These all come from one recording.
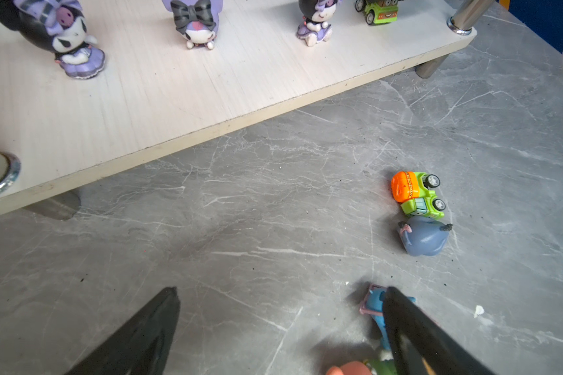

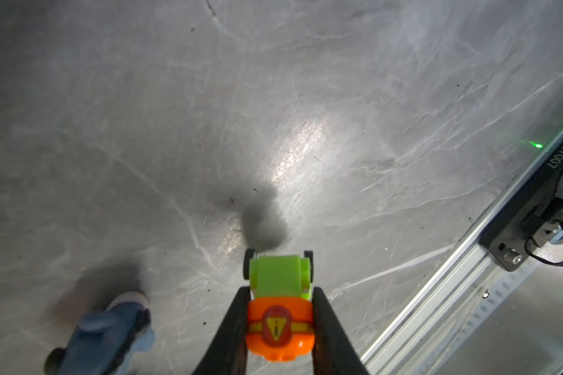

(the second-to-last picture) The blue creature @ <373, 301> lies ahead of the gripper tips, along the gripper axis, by 5.5 centimeters.
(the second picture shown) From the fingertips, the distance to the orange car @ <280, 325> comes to 1.9 centimeters.
